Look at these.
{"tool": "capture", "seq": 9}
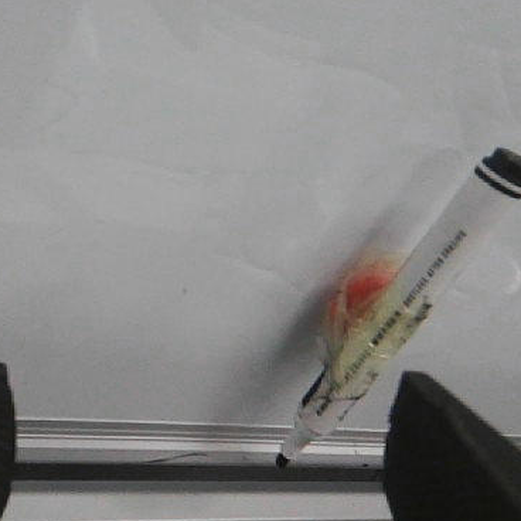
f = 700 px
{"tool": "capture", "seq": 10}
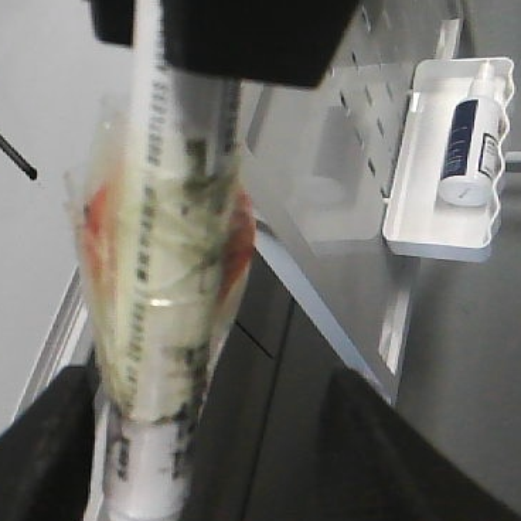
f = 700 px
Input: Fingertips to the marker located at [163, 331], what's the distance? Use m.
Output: 0.023 m
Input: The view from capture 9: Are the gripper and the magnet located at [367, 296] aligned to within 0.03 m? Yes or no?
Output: No
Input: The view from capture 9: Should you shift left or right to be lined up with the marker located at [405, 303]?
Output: Right
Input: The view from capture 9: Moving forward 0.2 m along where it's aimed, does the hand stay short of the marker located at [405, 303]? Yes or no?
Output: No
